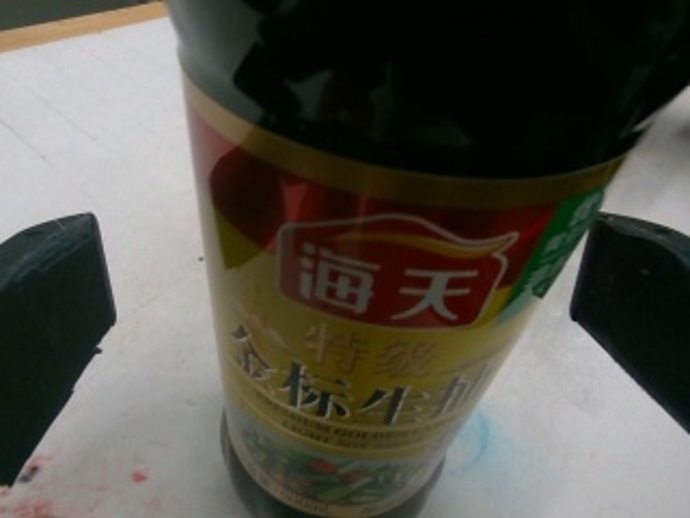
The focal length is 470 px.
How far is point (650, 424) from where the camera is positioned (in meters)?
0.193

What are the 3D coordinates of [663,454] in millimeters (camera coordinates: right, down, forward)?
(122, 75, 186)

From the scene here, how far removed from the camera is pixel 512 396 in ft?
0.627

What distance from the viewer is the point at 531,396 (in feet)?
0.631

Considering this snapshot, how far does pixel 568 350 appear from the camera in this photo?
21.1 cm

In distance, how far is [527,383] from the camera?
0.196 meters

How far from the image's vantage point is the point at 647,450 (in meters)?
0.186

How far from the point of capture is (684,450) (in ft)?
0.609

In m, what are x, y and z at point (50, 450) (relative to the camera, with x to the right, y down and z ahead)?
(-0.097, 0.063, 0.148)

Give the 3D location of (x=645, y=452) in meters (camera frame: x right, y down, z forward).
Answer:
(0.115, 0.074, 0.185)

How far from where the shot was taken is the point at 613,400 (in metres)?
0.198

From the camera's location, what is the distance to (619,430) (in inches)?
7.44
